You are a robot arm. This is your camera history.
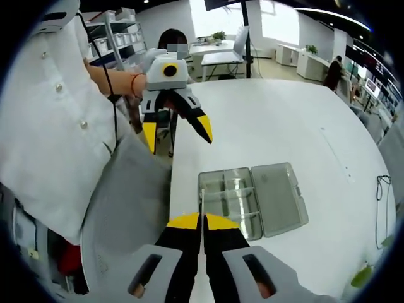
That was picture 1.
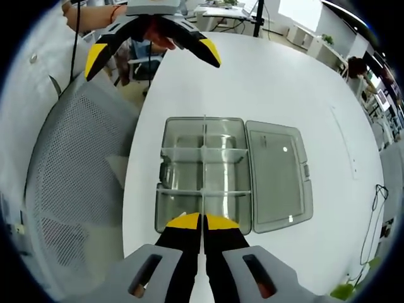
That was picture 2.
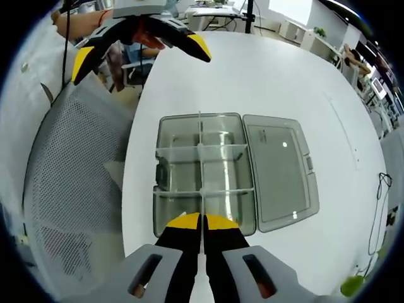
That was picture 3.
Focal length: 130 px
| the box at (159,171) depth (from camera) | 159 millimeters. |
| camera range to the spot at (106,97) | 187 millimeters. |
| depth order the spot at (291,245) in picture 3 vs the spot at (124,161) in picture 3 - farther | The spot at (124,161) in picture 3. |
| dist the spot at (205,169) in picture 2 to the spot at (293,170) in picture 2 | 146 millimeters. |
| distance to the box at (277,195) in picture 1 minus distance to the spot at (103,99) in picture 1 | 55 millimeters. |
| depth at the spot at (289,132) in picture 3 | 189 millimeters. |
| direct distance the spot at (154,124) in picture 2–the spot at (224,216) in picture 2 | 206 millimeters. |
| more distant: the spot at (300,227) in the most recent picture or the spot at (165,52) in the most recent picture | The spot at (165,52) in the most recent picture. |
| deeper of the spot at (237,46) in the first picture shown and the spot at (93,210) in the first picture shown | The spot at (237,46) in the first picture shown. |
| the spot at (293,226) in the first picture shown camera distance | 200 millimeters. |
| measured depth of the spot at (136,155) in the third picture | 211 millimeters. |
